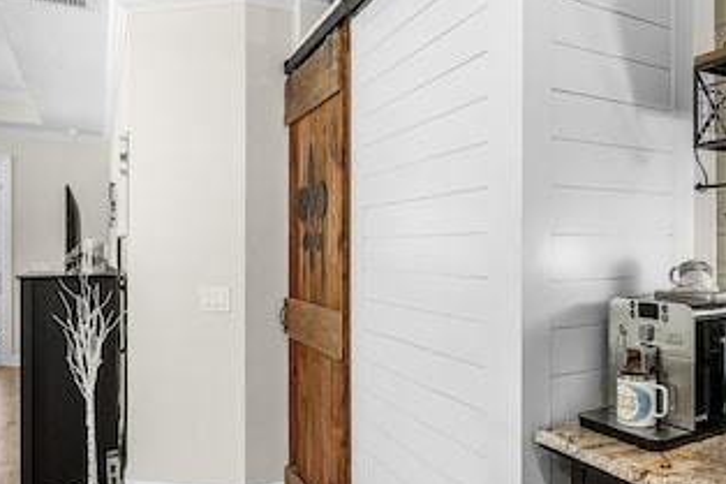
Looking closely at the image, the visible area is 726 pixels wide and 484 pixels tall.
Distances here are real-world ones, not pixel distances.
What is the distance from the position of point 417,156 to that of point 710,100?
0.88 meters

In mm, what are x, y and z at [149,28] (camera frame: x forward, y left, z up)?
(3719, 1020, 1059)

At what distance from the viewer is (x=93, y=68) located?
5.51 meters

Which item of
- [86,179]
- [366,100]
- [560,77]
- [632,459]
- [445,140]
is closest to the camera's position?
[632,459]

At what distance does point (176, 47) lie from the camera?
3.68m

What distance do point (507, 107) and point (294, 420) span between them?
2416 millimetres

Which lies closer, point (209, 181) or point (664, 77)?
point (664, 77)

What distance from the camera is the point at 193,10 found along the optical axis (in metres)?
3.65

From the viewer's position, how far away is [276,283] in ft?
12.0

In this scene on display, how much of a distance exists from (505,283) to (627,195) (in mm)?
412

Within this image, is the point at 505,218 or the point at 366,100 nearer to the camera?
the point at 505,218

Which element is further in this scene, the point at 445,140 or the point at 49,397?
the point at 49,397

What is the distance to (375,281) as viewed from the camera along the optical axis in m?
2.45

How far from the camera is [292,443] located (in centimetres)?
360

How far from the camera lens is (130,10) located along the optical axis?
3.74 metres

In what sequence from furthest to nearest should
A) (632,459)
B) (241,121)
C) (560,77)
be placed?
(241,121) → (560,77) → (632,459)

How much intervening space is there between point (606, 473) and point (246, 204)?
260 cm

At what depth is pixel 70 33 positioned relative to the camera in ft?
15.2

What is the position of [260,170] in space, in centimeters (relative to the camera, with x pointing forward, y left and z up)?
(362, 48, 36)

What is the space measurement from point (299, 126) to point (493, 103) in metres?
1.94

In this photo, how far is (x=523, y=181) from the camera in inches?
59.7

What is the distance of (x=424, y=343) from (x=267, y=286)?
172cm

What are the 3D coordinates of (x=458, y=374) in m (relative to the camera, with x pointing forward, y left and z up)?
(1.83, -0.26, -0.36)
